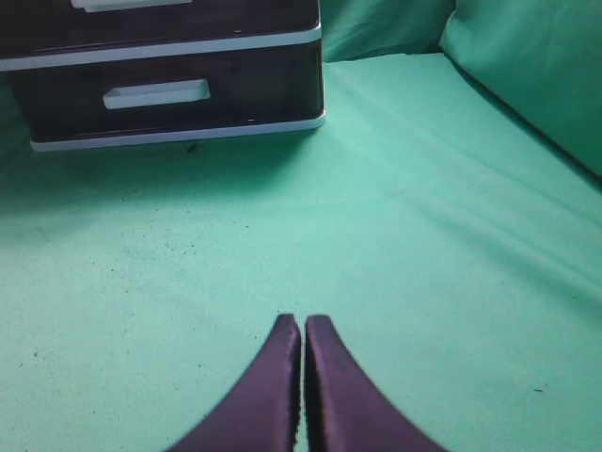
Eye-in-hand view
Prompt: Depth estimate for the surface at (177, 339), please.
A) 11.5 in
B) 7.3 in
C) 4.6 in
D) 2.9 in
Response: A)

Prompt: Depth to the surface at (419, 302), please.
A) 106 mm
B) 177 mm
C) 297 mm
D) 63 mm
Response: C)

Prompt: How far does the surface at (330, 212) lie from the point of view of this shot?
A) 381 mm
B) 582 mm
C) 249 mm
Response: A)

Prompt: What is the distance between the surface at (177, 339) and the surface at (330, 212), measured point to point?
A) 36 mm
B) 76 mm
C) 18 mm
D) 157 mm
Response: D)

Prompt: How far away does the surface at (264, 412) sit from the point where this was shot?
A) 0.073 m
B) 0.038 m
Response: A)

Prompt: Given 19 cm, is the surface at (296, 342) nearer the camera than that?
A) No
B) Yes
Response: B)

